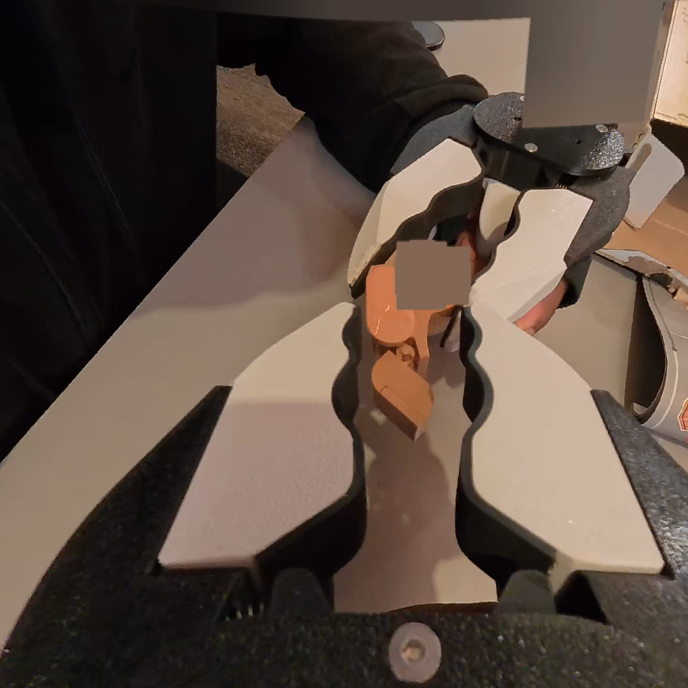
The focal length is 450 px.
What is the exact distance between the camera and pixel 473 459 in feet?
0.247

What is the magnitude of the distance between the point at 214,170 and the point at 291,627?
338mm

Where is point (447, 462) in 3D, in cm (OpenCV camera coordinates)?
(6.1, 6.7, 24.6)

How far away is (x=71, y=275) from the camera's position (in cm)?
24.6

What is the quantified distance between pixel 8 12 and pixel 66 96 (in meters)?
0.030

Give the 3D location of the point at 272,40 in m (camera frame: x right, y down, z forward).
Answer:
(-0.049, -0.231, 0.357)

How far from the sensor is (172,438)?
8.7 cm

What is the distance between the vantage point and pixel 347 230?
1.077 ft

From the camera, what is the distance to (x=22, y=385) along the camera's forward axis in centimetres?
24.5

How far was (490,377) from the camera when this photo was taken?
3.65 inches

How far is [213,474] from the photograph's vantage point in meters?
0.079

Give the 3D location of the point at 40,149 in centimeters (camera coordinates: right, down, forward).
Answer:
(-12.1, -8.0, 20.9)

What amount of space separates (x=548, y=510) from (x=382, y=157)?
0.301 meters

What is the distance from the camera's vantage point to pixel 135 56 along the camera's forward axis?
0.240 metres

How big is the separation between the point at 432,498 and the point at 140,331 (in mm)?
191

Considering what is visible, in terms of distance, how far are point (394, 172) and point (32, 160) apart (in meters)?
0.148

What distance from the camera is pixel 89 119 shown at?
0.736 feet

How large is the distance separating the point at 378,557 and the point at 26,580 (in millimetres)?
153
